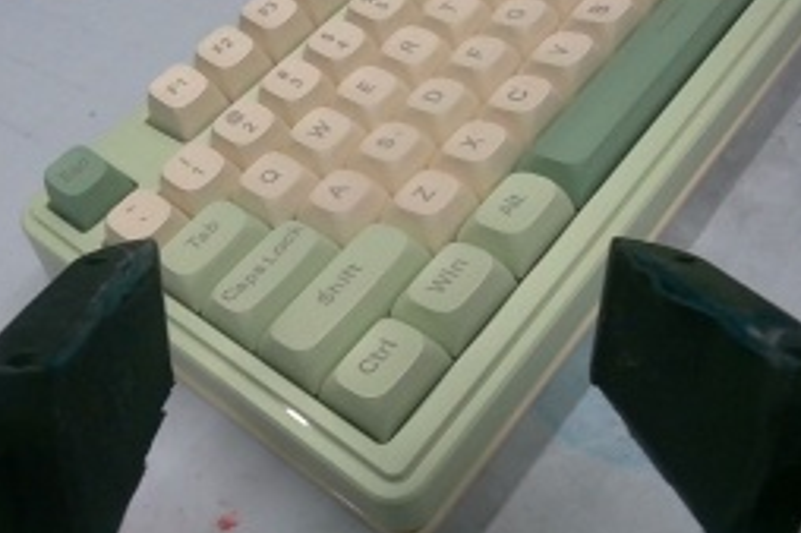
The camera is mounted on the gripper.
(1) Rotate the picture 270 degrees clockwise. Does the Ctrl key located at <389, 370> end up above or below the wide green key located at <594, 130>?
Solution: below
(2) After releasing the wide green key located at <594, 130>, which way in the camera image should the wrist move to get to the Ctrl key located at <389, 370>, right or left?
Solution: left
